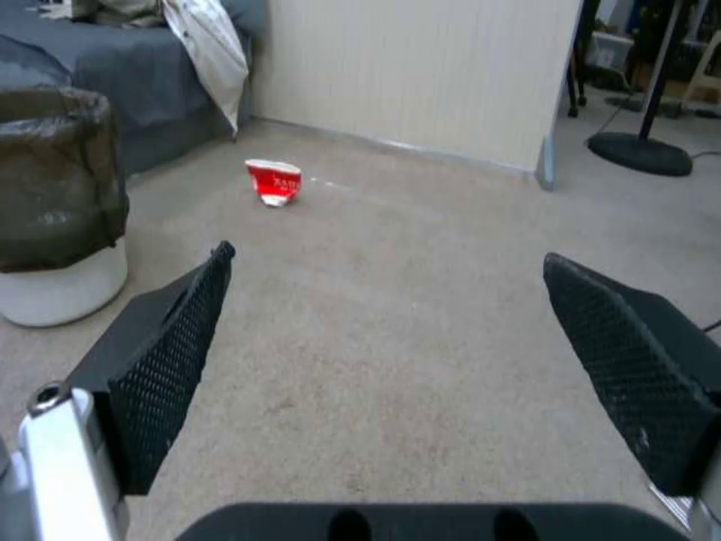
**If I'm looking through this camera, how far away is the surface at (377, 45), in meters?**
1.377 meters.

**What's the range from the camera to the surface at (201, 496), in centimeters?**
41.9 centimeters.

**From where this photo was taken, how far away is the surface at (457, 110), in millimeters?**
1374 millimeters.

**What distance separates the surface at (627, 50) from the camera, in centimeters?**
310.1 centimeters.

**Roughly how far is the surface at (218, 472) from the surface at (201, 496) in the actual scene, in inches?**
1.1 inches.

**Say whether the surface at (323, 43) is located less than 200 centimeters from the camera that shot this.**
Yes.

